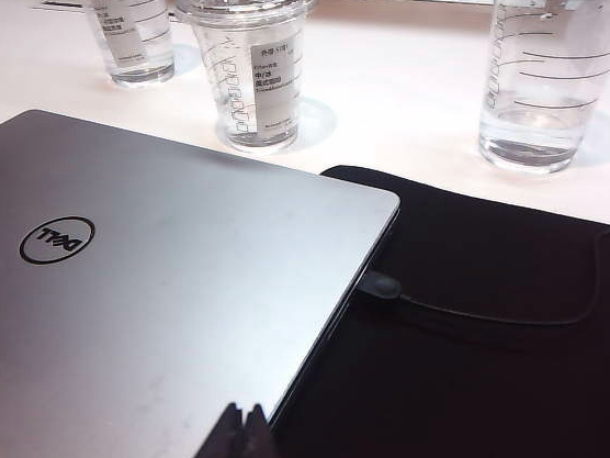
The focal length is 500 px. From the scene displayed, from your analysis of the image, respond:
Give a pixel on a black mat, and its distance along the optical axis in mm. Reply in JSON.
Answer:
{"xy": [507, 387], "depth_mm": 213}

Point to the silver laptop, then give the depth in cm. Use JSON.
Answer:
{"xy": [135, 300], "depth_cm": 23.4}

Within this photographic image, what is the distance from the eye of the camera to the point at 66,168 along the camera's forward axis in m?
0.33

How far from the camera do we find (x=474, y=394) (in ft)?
0.69

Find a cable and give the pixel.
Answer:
(382, 286)

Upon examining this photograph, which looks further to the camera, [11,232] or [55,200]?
[55,200]

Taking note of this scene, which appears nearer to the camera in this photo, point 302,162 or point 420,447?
point 420,447

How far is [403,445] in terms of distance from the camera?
19.6 centimetres

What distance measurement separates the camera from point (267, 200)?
29.0cm

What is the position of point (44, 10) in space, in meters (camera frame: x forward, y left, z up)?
(0.704, 0.369, 0.310)

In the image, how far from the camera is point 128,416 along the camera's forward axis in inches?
7.44

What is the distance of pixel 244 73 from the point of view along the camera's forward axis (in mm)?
329

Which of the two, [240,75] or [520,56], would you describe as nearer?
[520,56]

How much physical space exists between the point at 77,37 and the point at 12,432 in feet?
1.81

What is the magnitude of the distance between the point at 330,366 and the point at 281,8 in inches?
8.41

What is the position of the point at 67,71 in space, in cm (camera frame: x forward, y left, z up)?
(52.6, 25.1, 16.6)

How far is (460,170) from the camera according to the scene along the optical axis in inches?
13.78

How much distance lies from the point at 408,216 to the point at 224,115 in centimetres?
15.8

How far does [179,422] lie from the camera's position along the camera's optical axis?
187mm

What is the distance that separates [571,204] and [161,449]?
0.27m
